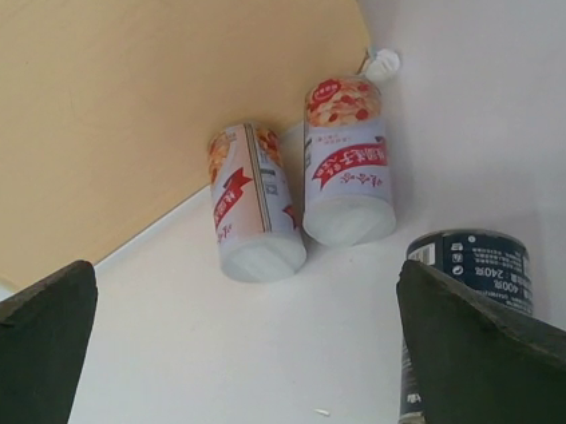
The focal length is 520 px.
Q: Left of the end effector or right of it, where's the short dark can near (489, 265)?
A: Right.
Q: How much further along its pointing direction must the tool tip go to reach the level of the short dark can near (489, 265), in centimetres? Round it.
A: 8 centimetres.
